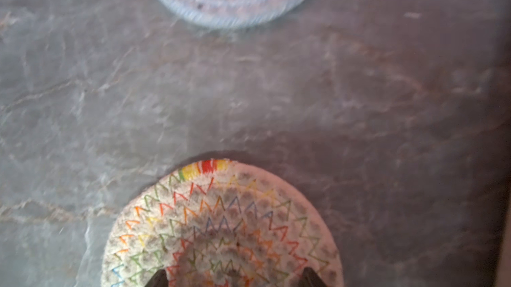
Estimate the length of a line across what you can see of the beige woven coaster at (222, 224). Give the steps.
Actual size: about 10.5 cm
Edge pixels: (103, 261), (340, 261)
Size in the image = 340 - 103 = 237 px
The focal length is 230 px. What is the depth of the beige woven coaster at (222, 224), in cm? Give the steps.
Depth = focal length * actual size / size in the image = 230 * 10.5 / 237 = 10.2 cm
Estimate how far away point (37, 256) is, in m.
0.12
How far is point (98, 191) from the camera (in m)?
0.12
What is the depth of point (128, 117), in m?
0.12
